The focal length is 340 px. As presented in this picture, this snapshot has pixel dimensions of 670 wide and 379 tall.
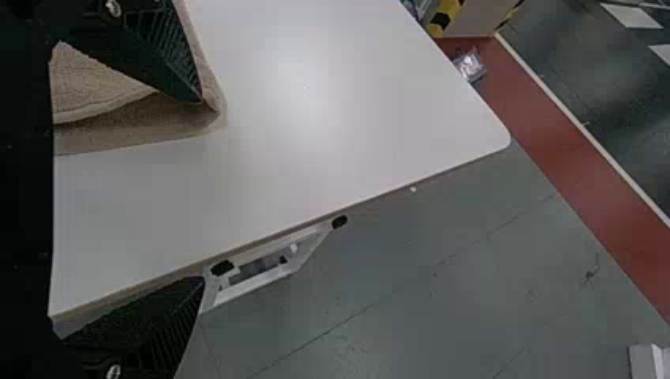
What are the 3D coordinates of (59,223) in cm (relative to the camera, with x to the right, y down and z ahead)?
(-19.6, 2.5, 23.7)

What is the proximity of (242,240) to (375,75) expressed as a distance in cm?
30.4

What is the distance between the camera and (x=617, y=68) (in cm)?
380.8

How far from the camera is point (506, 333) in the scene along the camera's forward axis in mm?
1322

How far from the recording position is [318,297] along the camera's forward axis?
1123mm

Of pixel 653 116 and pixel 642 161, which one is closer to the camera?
pixel 642 161

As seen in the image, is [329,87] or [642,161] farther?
[642,161]

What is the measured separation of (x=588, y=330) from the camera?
4.905 feet

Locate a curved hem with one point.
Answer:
[98,109]

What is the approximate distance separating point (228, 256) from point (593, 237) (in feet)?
7.209

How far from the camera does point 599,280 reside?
67.19 inches

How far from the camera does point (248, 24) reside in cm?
42.6

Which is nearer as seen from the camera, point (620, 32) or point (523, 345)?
point (523, 345)

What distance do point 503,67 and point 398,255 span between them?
6.722 feet

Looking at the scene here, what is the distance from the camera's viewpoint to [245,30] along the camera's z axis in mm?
417

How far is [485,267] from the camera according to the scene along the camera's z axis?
1.456m

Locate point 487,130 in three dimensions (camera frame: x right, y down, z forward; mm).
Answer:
(217, -85, 505)

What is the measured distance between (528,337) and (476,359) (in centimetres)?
29.6
